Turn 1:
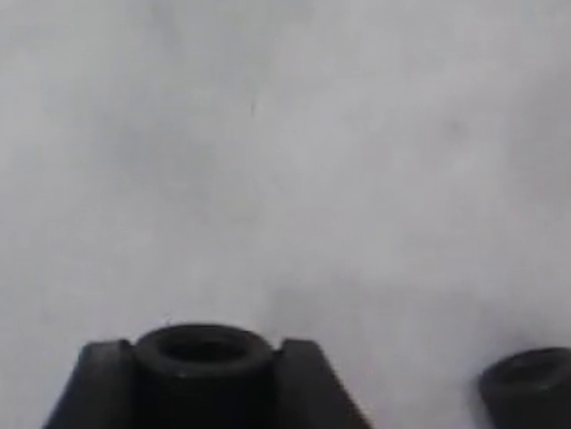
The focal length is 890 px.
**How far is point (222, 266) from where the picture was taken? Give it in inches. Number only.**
5.8

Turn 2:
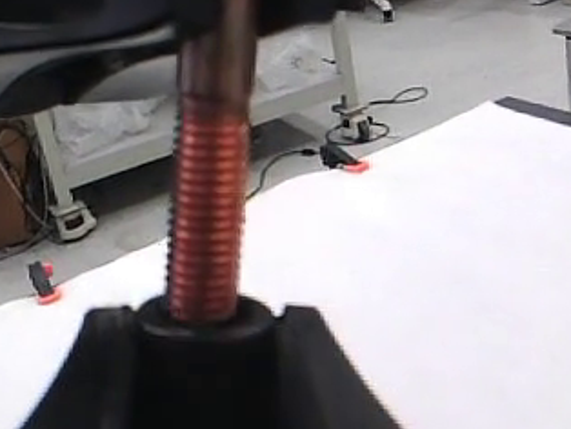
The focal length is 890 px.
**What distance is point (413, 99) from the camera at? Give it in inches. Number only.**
126.6

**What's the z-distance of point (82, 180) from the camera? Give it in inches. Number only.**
104.7

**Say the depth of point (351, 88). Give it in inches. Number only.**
118.6

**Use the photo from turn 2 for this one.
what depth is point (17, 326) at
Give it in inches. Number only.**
26.6

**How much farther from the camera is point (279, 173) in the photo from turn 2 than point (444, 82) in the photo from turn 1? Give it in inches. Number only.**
106.5

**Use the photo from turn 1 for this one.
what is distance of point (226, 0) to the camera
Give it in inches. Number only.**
5.3

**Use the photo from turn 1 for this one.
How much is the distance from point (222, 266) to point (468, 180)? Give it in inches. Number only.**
1.6

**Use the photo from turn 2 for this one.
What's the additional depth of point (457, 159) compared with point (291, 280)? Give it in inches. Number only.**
5.6

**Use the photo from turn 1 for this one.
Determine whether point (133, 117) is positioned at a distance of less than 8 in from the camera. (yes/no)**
yes

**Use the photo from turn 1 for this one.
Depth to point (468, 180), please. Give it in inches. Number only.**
5.6

